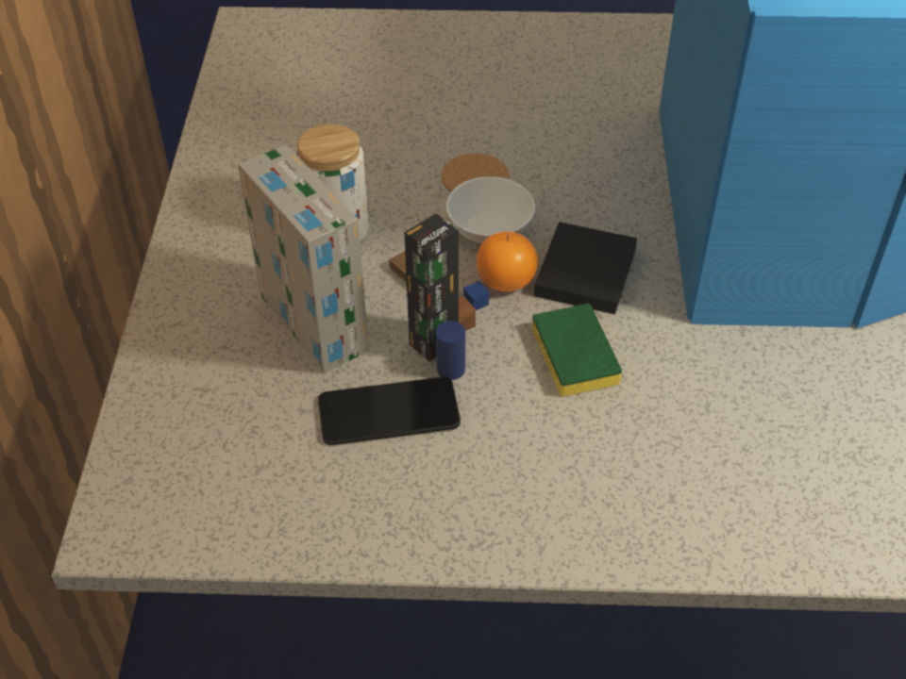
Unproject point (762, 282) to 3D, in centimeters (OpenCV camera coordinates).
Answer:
(36.2, -6.7, 141.1)

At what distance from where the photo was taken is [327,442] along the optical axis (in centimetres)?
134.0

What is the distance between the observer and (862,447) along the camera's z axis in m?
1.341

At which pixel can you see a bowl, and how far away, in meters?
(490, 207), 1.602 meters

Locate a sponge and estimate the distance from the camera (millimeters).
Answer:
(576, 350), 1406 millimeters

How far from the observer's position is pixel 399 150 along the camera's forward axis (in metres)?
1.695

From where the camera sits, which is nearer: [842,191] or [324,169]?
[842,191]

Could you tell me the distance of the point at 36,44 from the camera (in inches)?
61.07

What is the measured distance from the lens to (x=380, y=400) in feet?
4.522

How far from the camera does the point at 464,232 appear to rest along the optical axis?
60.17 inches

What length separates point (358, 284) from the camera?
4.430 ft

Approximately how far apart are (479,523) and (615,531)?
0.143 m

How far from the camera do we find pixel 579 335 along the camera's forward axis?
1.422 metres

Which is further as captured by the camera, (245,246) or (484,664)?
(484,664)

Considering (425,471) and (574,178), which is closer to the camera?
(425,471)

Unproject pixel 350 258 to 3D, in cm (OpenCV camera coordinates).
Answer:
(-11.2, -8.8, 131.6)

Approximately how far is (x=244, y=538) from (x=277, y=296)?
1.031 ft

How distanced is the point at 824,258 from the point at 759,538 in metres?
0.341

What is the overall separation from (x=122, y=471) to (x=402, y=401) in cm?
31.9
